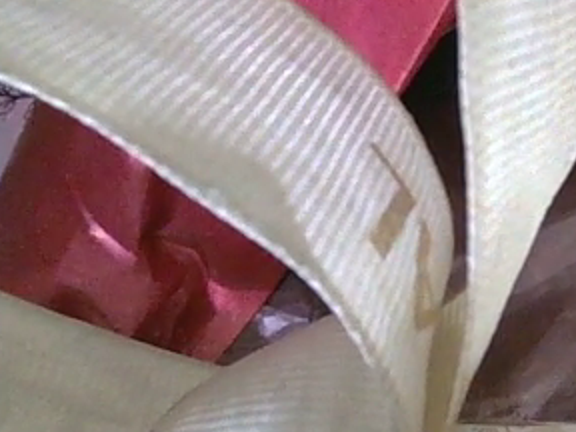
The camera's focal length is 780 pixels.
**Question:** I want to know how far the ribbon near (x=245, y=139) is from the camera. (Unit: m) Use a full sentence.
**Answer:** The ribbon near (x=245, y=139) has a depth from the camera of 0.062 m.

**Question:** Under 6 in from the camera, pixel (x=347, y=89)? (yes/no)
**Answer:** Yes

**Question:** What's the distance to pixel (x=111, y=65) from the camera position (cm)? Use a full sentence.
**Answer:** Relative to the camera, pixel (x=111, y=65) sits at a depth of 6.3 cm.

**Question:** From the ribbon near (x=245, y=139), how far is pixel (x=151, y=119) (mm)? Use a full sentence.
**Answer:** The estimated distance from pixel (x=151, y=119) to the ribbon near (x=245, y=139) is 7 mm.

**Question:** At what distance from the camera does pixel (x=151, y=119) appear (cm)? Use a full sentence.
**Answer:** The distance between the lens and pixel (x=151, y=119) is 6.1 cm.

